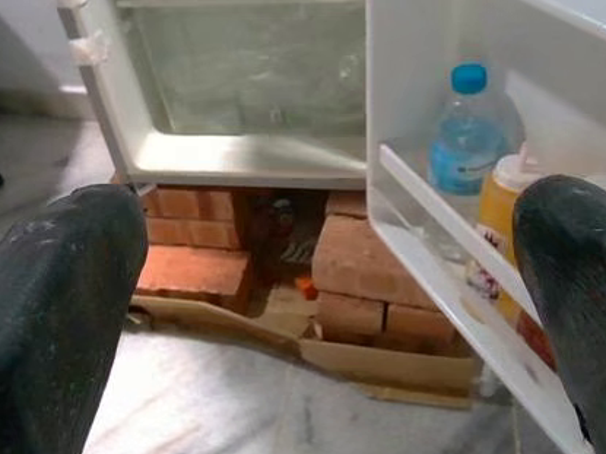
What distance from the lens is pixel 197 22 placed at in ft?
2.520

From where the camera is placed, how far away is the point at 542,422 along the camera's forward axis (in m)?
0.467

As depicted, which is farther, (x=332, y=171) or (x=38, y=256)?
(x=332, y=171)

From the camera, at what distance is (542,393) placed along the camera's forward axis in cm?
46.9

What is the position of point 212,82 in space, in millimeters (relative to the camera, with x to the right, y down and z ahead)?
(-132, -211, 837)

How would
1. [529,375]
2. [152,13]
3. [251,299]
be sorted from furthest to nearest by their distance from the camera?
1. [251,299]
2. [152,13]
3. [529,375]

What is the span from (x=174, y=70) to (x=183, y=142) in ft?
0.373

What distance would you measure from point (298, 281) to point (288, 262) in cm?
4.7

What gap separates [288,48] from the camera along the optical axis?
786 mm

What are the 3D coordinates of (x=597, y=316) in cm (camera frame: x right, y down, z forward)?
(3.8, 1.1, 7.6)

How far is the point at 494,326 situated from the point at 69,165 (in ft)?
3.484

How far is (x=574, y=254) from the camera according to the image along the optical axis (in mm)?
81

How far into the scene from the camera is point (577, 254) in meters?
0.080

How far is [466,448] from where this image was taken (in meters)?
0.790

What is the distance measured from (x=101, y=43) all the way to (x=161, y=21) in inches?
3.34

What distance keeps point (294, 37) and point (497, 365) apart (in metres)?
0.489

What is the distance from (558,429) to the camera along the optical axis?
0.454 meters

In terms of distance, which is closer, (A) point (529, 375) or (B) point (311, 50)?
(A) point (529, 375)

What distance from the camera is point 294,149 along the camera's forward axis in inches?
33.89

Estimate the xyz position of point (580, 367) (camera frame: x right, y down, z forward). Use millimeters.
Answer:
(39, 19, 83)

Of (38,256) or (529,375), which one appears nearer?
(38,256)

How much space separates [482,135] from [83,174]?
994 millimetres

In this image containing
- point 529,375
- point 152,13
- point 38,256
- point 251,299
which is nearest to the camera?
point 38,256
